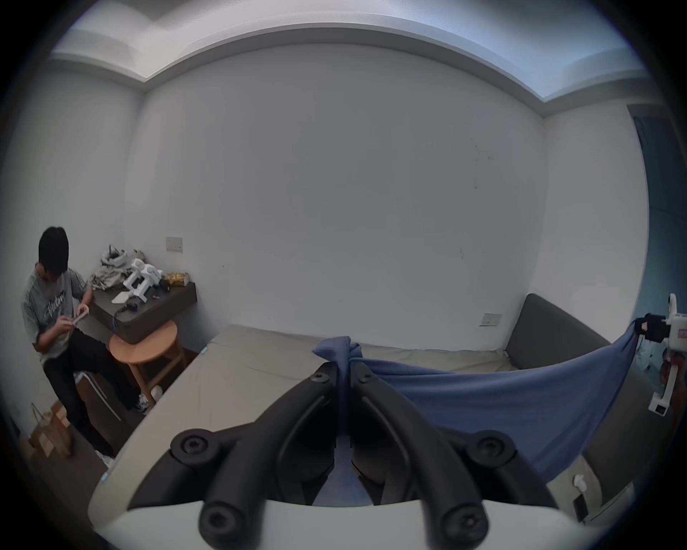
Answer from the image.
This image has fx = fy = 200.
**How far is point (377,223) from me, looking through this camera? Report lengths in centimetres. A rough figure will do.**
98

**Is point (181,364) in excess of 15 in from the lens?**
Yes

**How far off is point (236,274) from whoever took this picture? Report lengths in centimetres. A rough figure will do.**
109

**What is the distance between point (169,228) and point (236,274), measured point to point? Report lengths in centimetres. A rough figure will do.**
64

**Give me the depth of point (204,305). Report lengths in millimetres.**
1173

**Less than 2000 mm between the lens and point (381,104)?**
Yes

